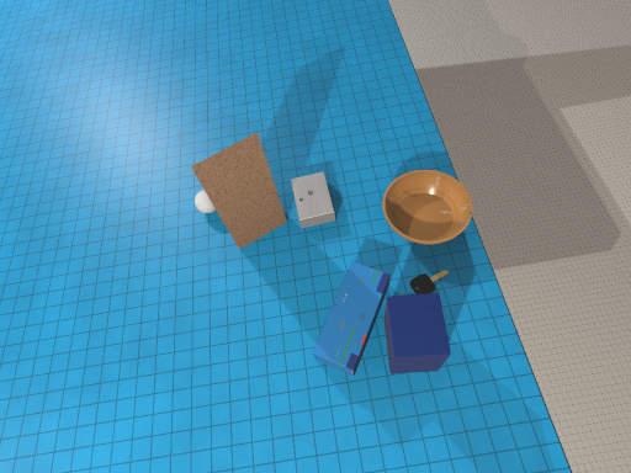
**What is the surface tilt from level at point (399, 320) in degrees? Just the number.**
0

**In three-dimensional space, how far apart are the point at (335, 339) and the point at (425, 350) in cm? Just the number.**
8.9

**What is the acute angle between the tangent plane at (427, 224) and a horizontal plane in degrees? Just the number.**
0

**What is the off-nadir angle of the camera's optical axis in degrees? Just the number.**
30

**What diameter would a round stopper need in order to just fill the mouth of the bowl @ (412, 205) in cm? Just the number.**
9.1

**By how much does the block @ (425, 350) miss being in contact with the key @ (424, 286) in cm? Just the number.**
2.2

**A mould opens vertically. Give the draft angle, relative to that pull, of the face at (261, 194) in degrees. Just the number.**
0

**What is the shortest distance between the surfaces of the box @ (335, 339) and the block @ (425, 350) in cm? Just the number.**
0.8

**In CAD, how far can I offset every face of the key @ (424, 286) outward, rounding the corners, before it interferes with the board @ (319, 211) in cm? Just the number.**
11.3

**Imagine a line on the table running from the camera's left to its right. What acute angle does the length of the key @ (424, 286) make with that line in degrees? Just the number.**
27

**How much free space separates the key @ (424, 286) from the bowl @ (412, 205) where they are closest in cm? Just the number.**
2.9

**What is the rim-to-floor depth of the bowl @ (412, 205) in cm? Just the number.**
2.3

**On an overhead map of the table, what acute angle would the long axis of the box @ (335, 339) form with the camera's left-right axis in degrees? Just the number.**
66

